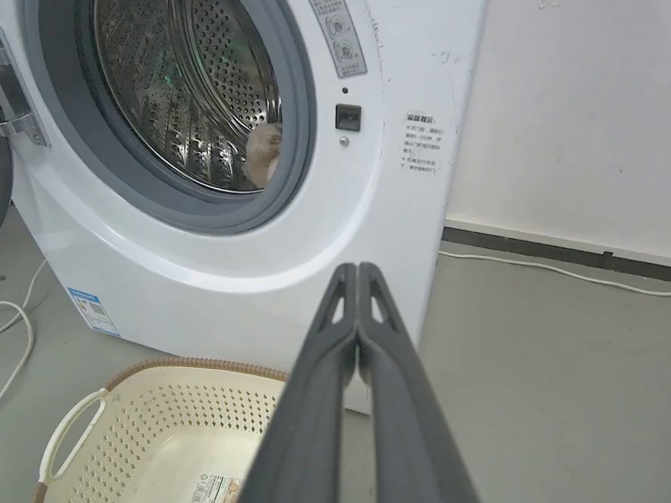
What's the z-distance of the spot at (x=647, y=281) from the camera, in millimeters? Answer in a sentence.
In camera coordinates, the spot at (x=647, y=281) has a depth of 824 mm.
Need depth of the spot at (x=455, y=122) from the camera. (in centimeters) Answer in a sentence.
From where the picture was taken, the spot at (x=455, y=122) is about 28.3 cm away.
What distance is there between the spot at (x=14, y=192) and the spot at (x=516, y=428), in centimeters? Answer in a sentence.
The spot at (x=14, y=192) and the spot at (x=516, y=428) sit about 84.4 cm from each other.
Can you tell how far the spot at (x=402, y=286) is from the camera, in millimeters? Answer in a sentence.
The spot at (x=402, y=286) has a depth from the camera of 395 mm.
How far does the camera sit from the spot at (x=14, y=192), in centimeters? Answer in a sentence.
The spot at (x=14, y=192) lies at roughly 53.7 cm from the camera.
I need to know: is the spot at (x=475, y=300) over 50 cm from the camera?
Yes.
